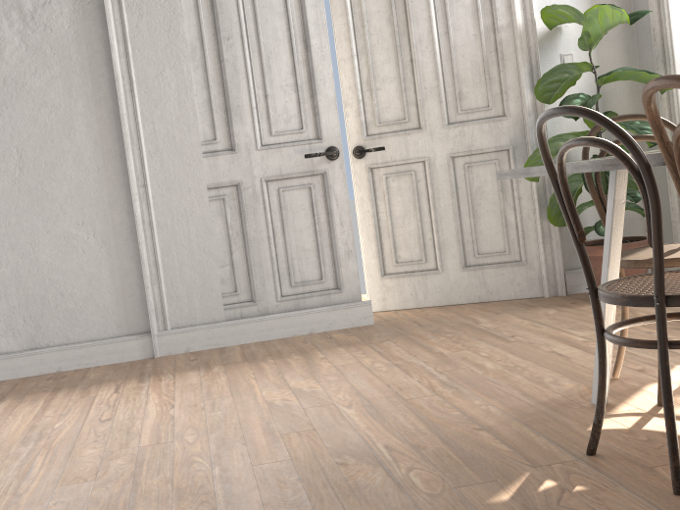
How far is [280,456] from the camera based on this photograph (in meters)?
2.67

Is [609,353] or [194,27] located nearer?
[609,353]

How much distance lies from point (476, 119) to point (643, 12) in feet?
3.64

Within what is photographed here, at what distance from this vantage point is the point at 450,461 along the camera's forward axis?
245 centimetres

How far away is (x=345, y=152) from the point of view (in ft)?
150

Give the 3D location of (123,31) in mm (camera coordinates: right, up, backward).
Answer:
(-1167, 1205, -4619)

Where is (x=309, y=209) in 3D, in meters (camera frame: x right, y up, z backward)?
(-0.18, 0.26, -4.91)

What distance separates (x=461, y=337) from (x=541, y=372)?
2.92 feet

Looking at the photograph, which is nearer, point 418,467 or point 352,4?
point 418,467

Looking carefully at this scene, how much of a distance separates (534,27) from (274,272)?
202 centimetres

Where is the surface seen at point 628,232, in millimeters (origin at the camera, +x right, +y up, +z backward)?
(1689, 130, -5224)

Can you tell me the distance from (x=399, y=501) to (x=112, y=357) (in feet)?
9.37

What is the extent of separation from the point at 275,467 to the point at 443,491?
0.57 metres

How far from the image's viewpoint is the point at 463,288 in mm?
5257

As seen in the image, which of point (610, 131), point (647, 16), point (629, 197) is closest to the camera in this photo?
point (610, 131)

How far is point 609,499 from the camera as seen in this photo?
2.06 metres

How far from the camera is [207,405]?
11.3 feet

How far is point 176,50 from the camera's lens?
4.69m

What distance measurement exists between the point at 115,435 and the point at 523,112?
306 cm

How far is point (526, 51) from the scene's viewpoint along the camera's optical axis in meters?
5.04

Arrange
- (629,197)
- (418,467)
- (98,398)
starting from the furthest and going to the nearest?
1. (629,197)
2. (98,398)
3. (418,467)

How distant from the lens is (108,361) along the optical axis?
468 centimetres

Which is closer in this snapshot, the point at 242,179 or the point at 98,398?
the point at 98,398
